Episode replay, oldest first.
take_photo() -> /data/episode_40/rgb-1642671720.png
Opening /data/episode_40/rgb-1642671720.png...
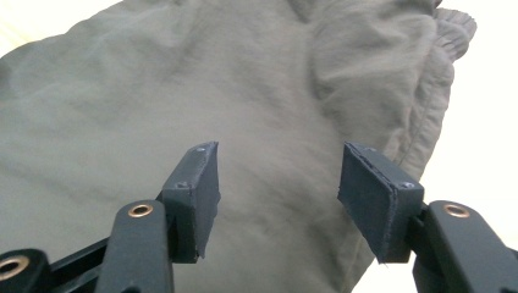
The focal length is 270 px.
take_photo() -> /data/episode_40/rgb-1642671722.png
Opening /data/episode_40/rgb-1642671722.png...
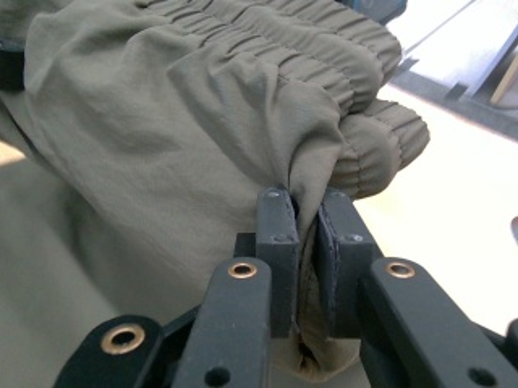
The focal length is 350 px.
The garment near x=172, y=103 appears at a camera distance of 123 mm.
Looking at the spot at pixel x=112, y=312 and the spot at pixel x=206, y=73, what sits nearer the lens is the spot at pixel x=206, y=73.
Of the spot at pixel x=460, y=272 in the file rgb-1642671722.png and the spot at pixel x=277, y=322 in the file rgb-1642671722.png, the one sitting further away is the spot at pixel x=460, y=272 in the file rgb-1642671722.png.
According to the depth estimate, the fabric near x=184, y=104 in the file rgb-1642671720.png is 170 mm from the camera.
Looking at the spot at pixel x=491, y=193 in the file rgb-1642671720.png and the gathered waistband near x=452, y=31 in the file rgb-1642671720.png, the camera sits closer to the spot at pixel x=491, y=193 in the file rgb-1642671720.png.
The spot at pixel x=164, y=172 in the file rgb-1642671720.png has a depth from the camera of 142 mm.
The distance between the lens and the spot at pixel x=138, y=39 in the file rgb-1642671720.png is 183 mm.
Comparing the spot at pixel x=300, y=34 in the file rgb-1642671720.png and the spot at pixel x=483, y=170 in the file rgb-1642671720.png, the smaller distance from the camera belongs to the spot at pixel x=483, y=170 in the file rgb-1642671720.png.
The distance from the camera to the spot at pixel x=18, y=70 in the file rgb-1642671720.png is 188 mm.
